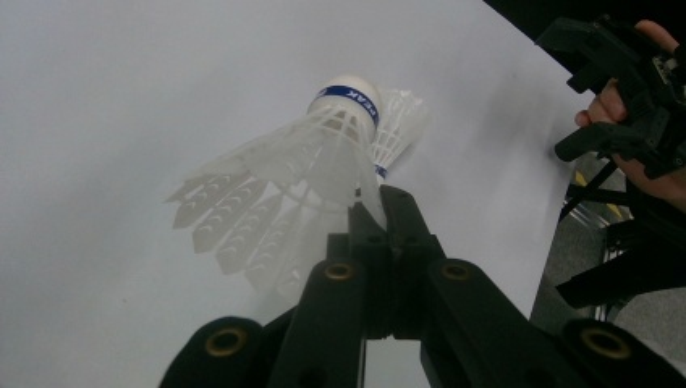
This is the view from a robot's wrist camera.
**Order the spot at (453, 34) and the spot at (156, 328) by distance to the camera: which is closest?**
spot at (156, 328)

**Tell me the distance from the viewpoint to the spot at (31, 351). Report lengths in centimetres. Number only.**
17.6

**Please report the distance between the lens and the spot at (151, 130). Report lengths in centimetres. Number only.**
23.8

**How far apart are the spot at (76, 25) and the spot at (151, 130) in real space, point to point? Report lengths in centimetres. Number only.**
9.6

